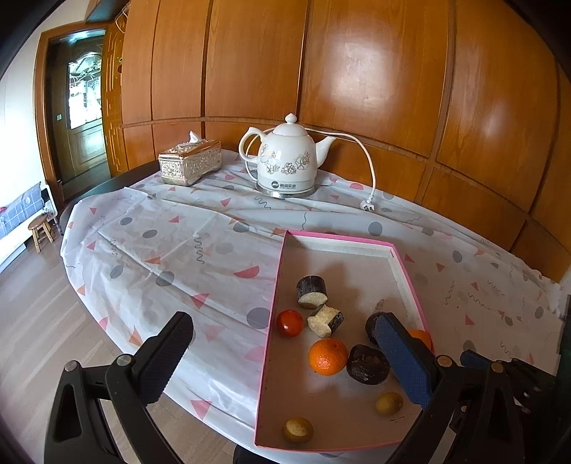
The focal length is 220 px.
Compared with point <368, 263>, is point <386, 144> closer to the camera?
[A] No
[B] Yes
A
What's the distance to point <336, 129> from the camera position?
[A] 512 millimeters
[B] 1028 millimeters
A
What is the range offset of point <340, 118> behind point <408, 95>?
[A] 68 millimeters
[B] 118 millimeters
[C] 39 millimeters
[D] 204 millimeters
B
Seen from the camera, which is farther off, point <173, 394> or point <380, 190>?
[A] point <380, 190>
[B] point <173, 394>
A
Checking: how far is point <380, 190> from point <386, 144>?
[A] 42 millimeters
[B] 127 millimeters
[C] 73 millimeters
B
